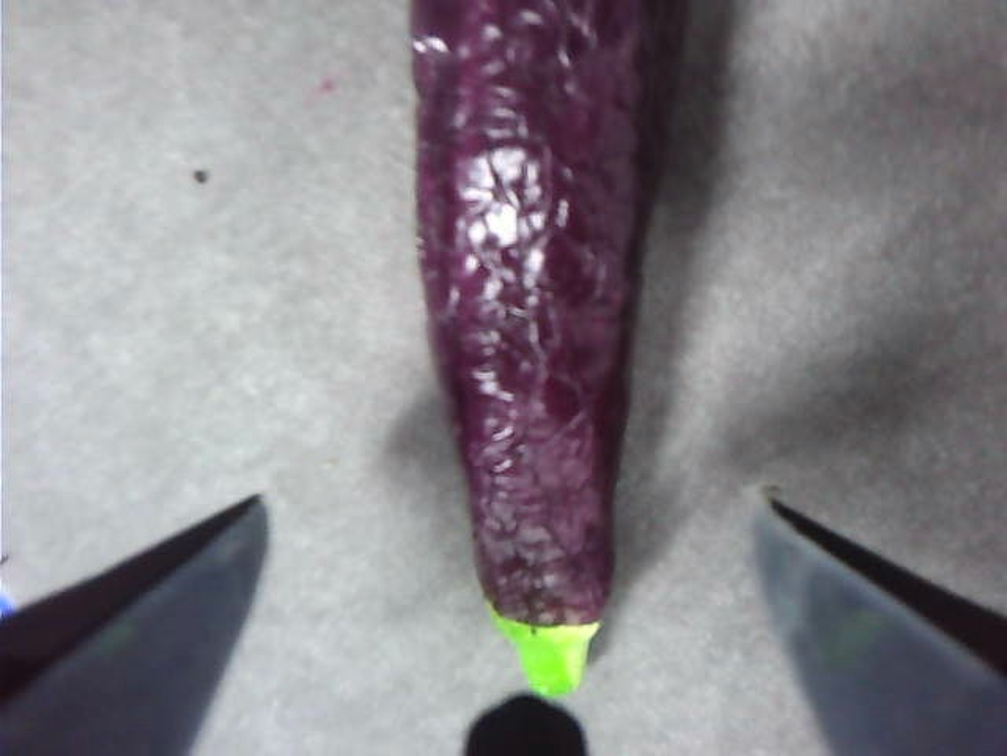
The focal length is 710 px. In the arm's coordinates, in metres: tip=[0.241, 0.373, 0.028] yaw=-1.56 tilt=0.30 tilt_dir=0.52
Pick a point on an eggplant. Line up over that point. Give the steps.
Eggplant: at (535, 315)
Spot straight below the gripper: (515, 512)
Gap right in the picture: about 0.005 m
Gap up in the picture: about 0.038 m
Picture right, in the arm's axes = (cos(yaw), sin(yaw)) = (cos(-1.56), sin(-1.56)) = (0.011, -1.000)
Picture up, in the arm's axes = (-sin(yaw), cos(yaw)) = (1.000, 0.011)
Move = gap right * picture right + gap up * picture up = 0.005 * (0.011, -1.000) + 0.038 * (1.000, 0.011) = (0.038, -0.005) m
New position = tip + move = (0.241, 0.373) + (0.038, -0.005) = (0.279, 0.368) m
Distance to move = sqrt(0.038^2 + (-0.005)^2) = 0.038 m
Lined up before moving (within 0.02 m)? 0.038 >= 0.02, so no
